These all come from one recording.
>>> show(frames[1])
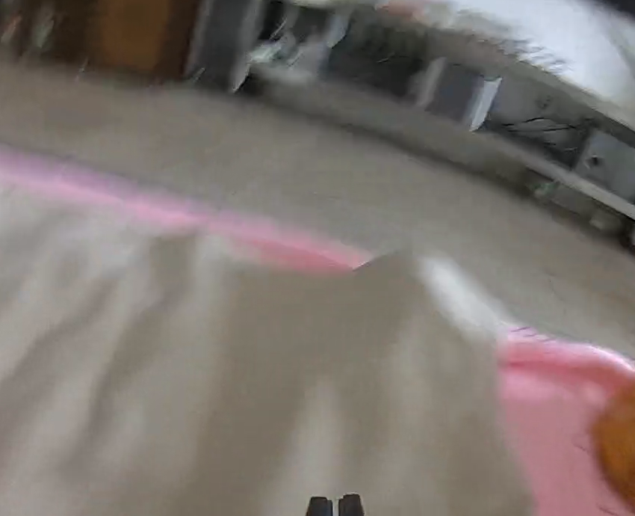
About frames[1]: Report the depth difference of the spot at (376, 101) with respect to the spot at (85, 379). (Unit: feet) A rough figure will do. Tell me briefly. By about 6 ft.
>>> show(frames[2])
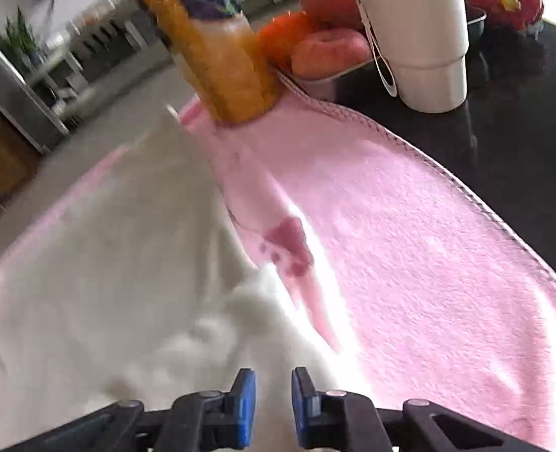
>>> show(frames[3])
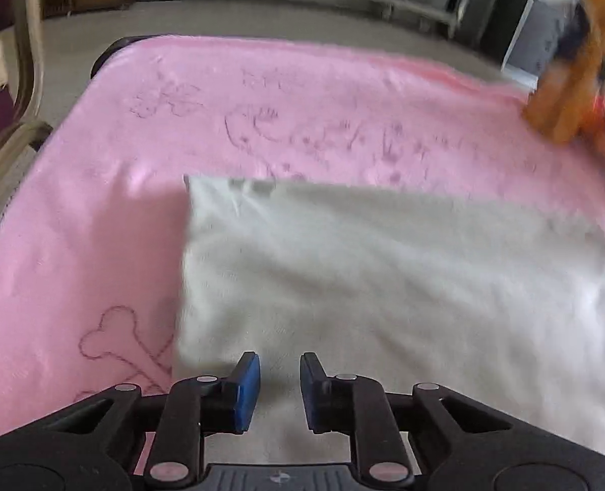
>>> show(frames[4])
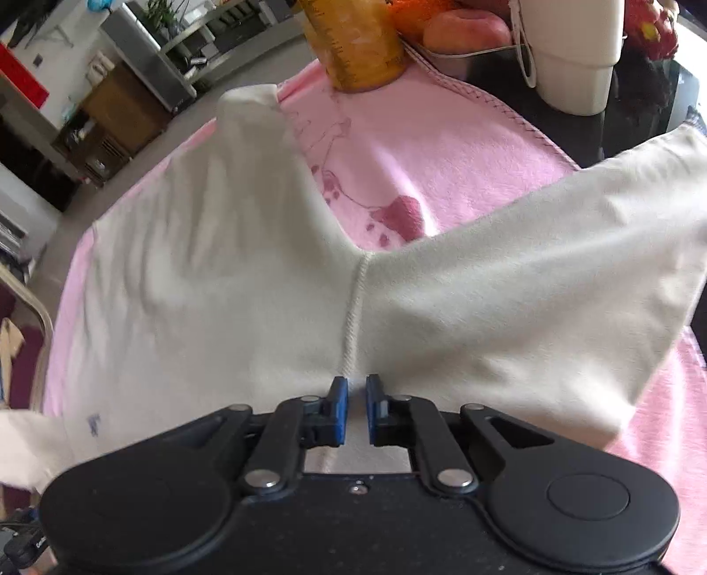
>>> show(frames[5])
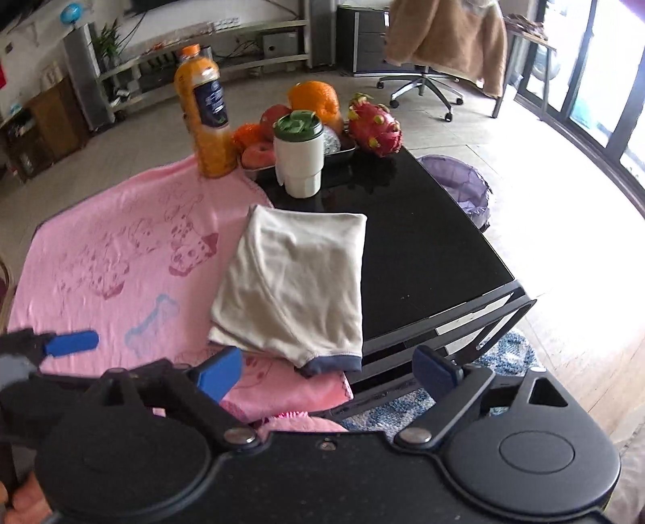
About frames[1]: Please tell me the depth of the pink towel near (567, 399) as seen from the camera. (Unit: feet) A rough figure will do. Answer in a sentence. I'd say 1 ft.
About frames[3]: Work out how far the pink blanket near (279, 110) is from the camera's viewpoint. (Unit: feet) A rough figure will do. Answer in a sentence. Its depth is about 1 ft.
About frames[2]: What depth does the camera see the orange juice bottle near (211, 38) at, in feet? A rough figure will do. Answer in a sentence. It's 1 ft away.
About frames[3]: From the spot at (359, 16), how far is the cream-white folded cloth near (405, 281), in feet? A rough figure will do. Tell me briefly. 8 ft or so.
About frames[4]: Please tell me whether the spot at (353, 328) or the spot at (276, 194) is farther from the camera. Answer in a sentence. The spot at (276, 194) is the farther one.
